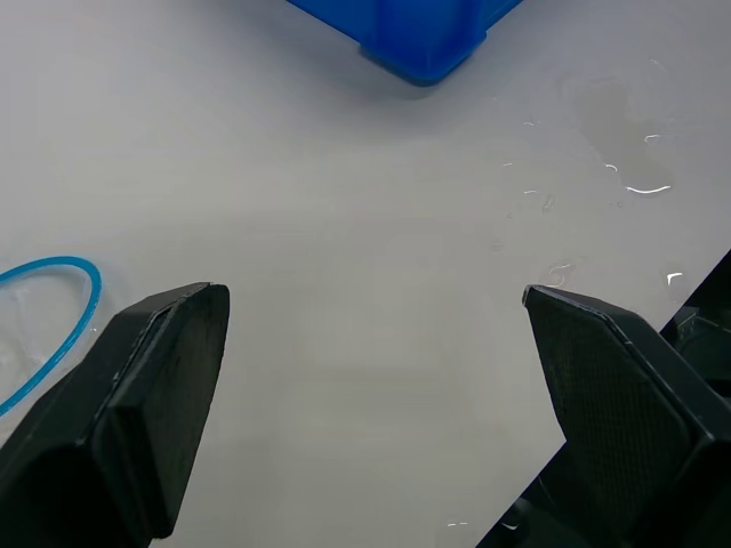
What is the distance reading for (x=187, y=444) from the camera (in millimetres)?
75

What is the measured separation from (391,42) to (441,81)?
0.111 ft

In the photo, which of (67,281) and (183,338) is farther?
(67,281)

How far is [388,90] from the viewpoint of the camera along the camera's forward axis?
22.1cm

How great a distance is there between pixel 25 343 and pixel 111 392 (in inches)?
4.99

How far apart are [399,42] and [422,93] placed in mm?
27

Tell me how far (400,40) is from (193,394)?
182 mm

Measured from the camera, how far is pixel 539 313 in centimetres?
9.4

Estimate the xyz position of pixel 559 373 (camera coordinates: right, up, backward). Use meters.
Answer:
(0.038, -0.019, -0.085)

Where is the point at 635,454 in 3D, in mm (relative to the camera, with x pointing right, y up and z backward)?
(39, -26, -63)

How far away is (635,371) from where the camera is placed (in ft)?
0.207

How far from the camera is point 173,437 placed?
2.64 inches

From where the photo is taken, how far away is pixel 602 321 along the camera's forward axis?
0.071m

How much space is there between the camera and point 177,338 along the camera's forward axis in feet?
0.228

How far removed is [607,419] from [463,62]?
8.18 inches

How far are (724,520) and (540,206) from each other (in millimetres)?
143

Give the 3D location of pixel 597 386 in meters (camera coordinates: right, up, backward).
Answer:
(0.038, -0.018, -0.072)

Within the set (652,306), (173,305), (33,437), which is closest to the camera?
(33,437)

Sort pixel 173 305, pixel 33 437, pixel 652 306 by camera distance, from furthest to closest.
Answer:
pixel 652 306
pixel 173 305
pixel 33 437

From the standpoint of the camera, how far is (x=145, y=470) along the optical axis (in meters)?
0.061

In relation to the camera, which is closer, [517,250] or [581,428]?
[581,428]

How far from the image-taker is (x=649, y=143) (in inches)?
7.92
